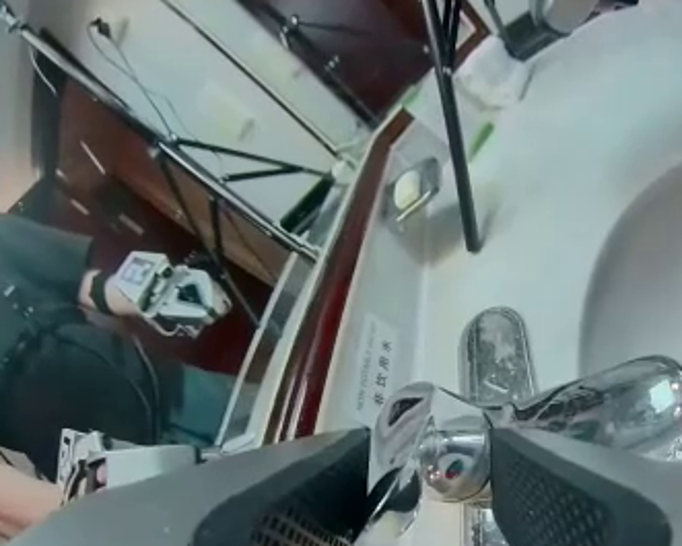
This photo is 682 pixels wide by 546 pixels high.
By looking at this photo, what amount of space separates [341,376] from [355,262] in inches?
4.53

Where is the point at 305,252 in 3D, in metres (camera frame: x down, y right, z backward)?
(-0.031, -0.053, -0.476)

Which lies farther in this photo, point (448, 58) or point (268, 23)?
point (268, 23)

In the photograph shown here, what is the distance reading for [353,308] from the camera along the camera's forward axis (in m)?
0.285

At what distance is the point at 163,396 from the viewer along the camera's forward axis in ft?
2.159

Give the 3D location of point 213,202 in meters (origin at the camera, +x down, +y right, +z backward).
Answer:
(-0.141, -0.265, -0.645)

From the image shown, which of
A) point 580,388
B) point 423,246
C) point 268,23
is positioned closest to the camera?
point 580,388

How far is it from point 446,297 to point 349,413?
16.7cm

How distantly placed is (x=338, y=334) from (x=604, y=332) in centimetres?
21.2

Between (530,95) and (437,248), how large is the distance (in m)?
0.351

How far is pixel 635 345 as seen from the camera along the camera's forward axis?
6.04 inches

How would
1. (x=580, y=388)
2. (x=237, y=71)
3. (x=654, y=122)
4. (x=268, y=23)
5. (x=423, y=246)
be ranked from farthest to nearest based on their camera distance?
(x=237, y=71), (x=268, y=23), (x=423, y=246), (x=654, y=122), (x=580, y=388)

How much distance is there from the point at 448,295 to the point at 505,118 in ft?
1.191

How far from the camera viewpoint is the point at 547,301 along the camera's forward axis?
22.0cm

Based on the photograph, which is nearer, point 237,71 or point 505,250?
point 505,250

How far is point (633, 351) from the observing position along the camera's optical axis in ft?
0.500

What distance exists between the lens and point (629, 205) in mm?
193

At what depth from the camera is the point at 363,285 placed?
12.04 inches

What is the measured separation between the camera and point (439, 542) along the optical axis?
17.4cm

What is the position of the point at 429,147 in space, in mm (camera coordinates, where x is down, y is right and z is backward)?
(-209, 138, -476)

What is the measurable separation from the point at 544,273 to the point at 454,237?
0.501ft

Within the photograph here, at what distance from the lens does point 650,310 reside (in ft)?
0.508
